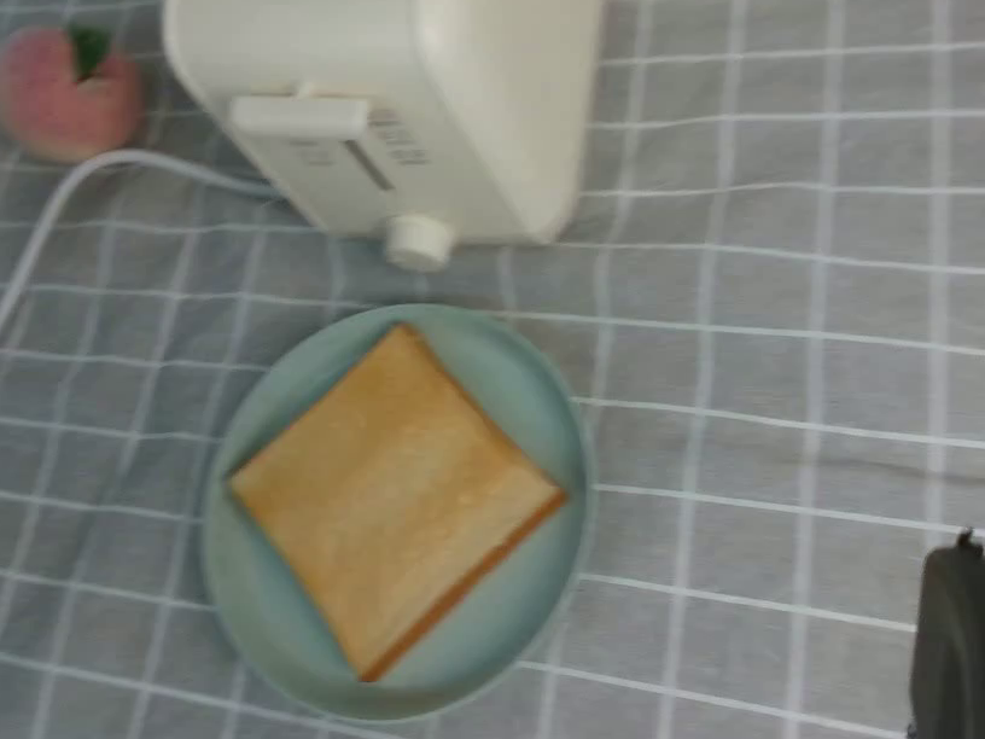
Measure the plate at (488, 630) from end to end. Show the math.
True span ~ 18.3 cm
Endpoints: (247, 661), (547, 361)
Span in pixels = sqrt((547 - 247)**2 + (661 - 361)**2) = 424 px
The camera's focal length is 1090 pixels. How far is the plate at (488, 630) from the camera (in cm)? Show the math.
Depth = focal length * true span / span in pixels = 1090 * 18.3 / 424 = 47.0 cm
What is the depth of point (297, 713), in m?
0.474
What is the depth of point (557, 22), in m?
0.496
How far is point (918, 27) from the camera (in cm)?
53.5
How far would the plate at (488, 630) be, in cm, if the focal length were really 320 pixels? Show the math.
Depth = focal length * true span / span in pixels = 320 * 18.3 / 424 = 13.8 cm
